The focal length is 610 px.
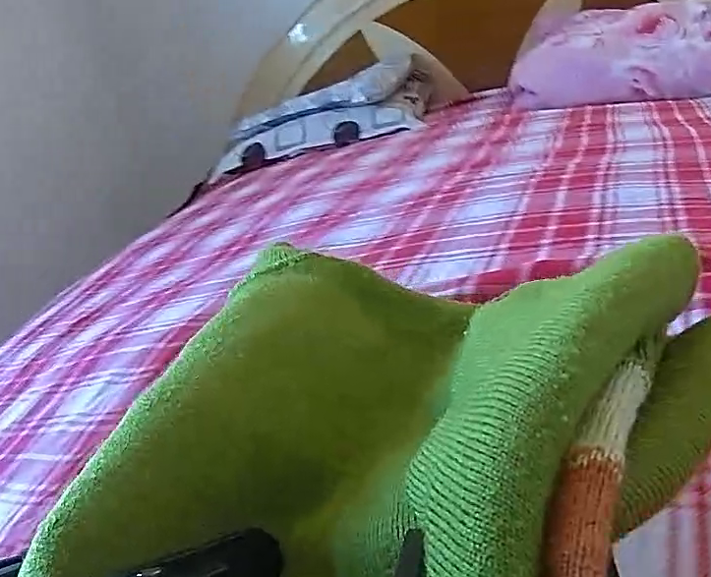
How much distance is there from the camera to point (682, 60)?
41.04 inches

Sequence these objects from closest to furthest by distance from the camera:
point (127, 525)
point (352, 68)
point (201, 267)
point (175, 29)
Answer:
1. point (127, 525)
2. point (201, 267)
3. point (352, 68)
4. point (175, 29)

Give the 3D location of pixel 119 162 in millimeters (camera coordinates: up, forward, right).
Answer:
(508, 2213, -934)

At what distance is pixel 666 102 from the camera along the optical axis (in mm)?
1040

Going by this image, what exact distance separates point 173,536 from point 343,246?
0.573 m

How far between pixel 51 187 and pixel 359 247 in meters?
1.684

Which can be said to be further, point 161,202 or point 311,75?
point 161,202

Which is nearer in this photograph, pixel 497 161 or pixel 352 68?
pixel 497 161

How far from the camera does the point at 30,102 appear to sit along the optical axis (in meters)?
1.859

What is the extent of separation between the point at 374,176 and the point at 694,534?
0.874 m

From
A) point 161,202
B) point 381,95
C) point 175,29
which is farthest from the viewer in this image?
point 161,202

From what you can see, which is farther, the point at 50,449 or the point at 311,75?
the point at 311,75

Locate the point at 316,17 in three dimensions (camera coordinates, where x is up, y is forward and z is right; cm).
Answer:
(85.3, 177.9, -16.2)

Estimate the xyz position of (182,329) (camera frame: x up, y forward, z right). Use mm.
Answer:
(-38, 622, -184)

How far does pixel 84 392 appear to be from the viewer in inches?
22.42

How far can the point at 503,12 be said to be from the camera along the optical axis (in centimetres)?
154.9

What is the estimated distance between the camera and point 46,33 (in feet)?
6.259

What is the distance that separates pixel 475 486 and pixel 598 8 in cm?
167.3

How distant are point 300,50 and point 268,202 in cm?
94.4

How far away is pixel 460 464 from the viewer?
103mm

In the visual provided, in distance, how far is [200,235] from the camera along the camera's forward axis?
109.6cm

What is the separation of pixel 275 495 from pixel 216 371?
0.146 ft

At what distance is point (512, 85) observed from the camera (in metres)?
1.320
